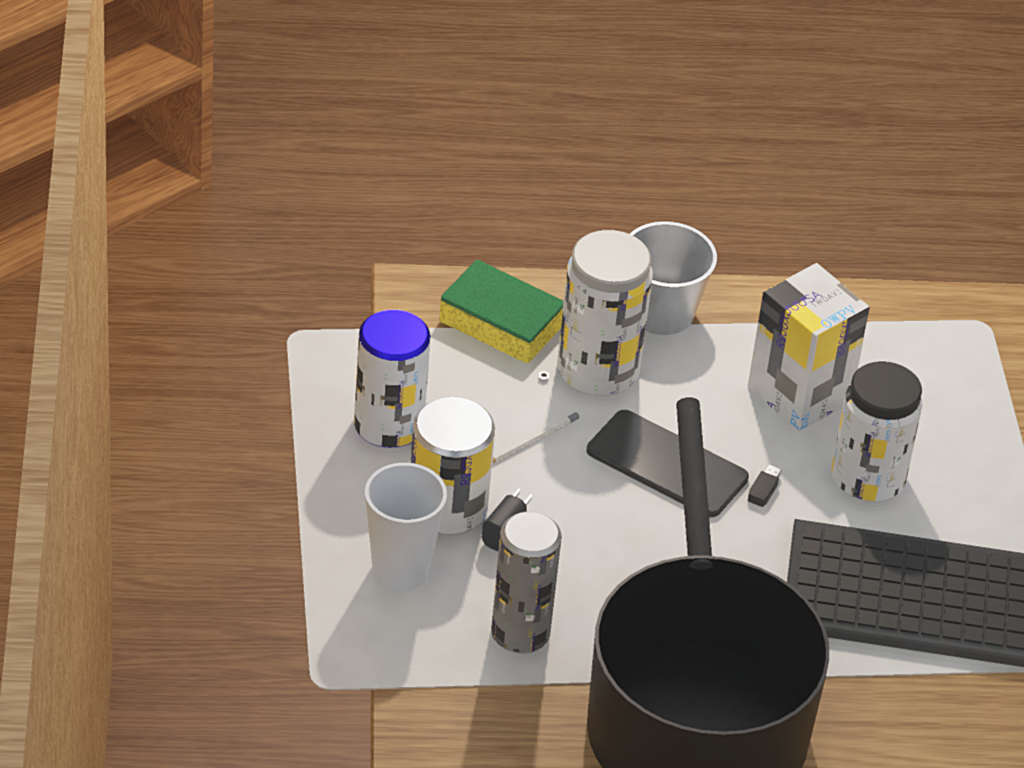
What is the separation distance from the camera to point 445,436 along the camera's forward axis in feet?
10.369

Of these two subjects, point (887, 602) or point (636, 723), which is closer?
point (636, 723)

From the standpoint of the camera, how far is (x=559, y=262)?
4387 millimetres

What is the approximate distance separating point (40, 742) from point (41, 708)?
0.025 metres

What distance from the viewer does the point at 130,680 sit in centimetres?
386.4

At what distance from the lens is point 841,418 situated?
10.697ft

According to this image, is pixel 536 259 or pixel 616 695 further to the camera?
pixel 536 259

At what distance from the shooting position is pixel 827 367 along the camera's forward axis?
10.864ft

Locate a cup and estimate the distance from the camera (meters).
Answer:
(403, 523), 3.094 meters

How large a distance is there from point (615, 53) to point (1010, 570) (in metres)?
1.614

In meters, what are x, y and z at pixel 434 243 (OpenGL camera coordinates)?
(-0.096, 0.174, -4.396)

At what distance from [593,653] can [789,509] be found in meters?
0.344

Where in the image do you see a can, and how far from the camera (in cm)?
(526, 582), 306.0 cm

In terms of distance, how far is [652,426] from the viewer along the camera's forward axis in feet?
10.928

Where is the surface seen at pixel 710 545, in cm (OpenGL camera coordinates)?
(17.3, -14.1, -308.6)

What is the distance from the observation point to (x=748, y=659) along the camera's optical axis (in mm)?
3139

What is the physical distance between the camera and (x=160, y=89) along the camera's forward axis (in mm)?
4267

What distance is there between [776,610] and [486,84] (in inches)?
65.59

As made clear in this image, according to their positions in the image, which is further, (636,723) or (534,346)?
(534,346)
